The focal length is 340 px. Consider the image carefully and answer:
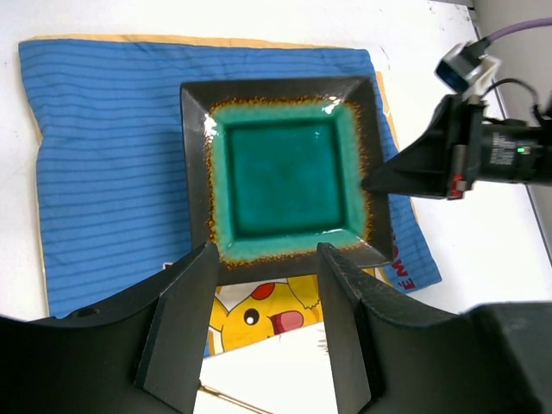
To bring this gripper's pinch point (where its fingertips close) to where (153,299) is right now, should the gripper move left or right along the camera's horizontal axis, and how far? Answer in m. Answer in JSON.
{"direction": "left", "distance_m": 0.025}

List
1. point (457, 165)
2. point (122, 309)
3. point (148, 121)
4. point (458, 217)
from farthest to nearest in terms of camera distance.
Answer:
point (458, 217) > point (148, 121) > point (457, 165) > point (122, 309)

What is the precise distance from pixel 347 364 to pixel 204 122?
12.08 inches

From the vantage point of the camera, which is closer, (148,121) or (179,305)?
(179,305)

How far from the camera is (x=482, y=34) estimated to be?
28.17 inches

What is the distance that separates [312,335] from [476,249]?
0.332 metres

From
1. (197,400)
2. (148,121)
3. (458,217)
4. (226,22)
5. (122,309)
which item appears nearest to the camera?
(122,309)

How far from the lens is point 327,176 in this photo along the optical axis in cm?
36.2

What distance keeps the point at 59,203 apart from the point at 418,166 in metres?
0.362

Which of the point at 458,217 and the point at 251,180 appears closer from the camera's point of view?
the point at 251,180

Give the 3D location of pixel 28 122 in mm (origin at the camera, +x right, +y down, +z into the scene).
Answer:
(-258, -92, 345)

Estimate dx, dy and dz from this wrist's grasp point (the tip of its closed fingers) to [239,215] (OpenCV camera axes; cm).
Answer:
(-3.4, -1.3, 19.9)

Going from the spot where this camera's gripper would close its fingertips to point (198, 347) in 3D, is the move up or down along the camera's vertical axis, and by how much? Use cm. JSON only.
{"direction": "down", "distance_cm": 3.0}

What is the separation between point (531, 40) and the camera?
65.6 centimetres

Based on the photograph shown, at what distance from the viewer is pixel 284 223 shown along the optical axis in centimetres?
35.3

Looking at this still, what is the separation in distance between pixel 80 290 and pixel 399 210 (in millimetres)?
421

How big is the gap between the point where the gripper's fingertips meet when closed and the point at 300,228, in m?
0.207

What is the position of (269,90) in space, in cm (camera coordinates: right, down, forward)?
(-0.9, -12.8, 35.4)

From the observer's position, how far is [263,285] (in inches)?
15.96

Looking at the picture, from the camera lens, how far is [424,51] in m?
0.606

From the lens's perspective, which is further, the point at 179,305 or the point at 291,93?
the point at 291,93

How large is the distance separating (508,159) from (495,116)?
0.422m

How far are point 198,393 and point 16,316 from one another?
0.191m

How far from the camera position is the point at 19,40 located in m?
0.357

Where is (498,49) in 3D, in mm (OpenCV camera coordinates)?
(466, -343, 706)

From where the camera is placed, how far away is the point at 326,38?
52.2cm

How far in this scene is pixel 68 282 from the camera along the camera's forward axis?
32.6 cm
